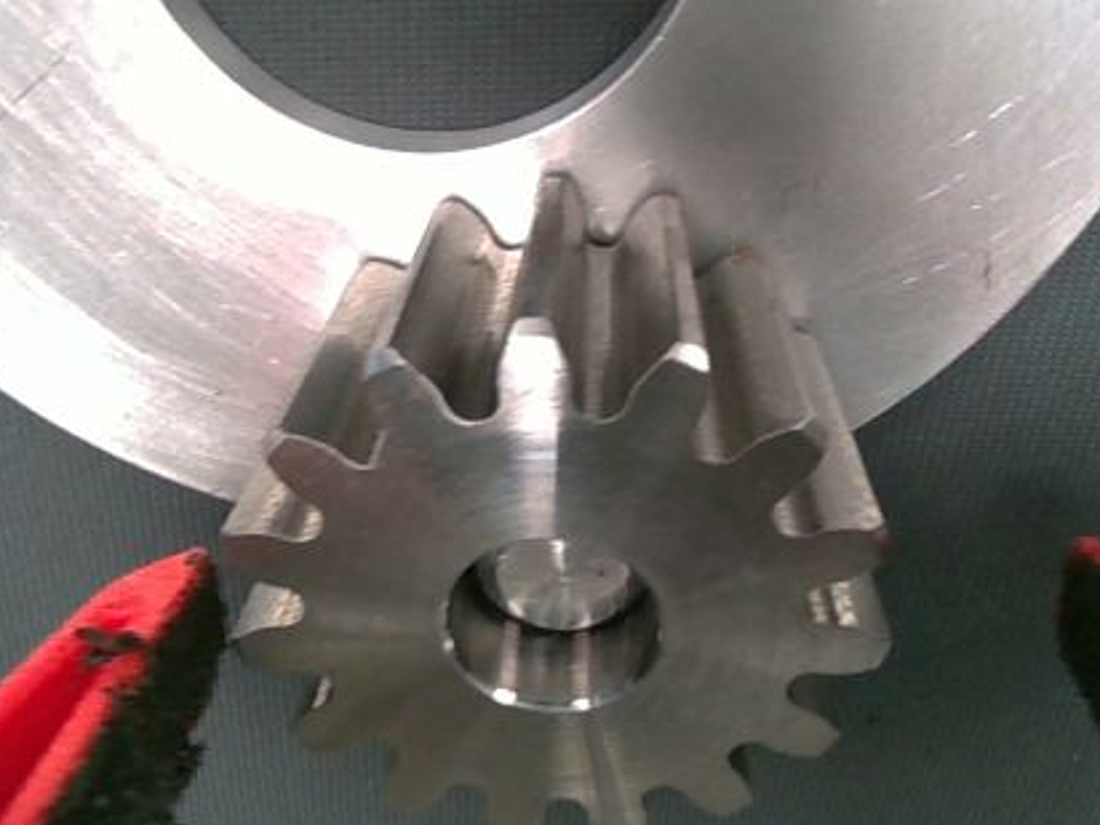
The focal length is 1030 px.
For a two-finger grasp, how wide is the larger gear near (567, 535)? -> Approximately 5cm
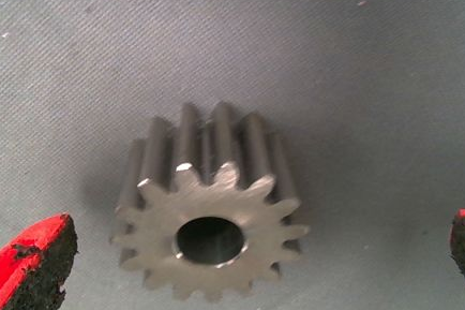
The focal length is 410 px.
For a two-finger grasp, how wide is the smaller gear near (210, 203)? -> Approximately 4cm
